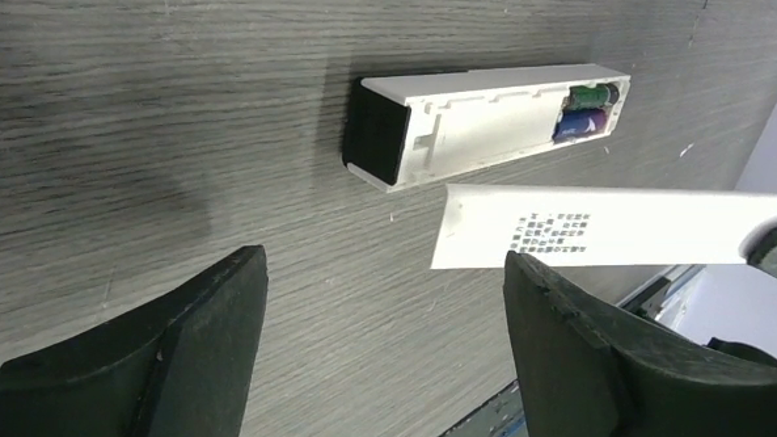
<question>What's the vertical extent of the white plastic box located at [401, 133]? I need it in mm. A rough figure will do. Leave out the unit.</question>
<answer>24</answer>
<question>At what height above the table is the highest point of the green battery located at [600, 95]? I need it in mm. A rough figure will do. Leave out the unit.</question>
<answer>23</answer>
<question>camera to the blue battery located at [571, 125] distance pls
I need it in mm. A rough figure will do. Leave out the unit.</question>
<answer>232</answer>
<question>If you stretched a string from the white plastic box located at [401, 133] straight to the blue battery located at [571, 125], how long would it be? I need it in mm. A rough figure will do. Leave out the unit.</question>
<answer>102</answer>
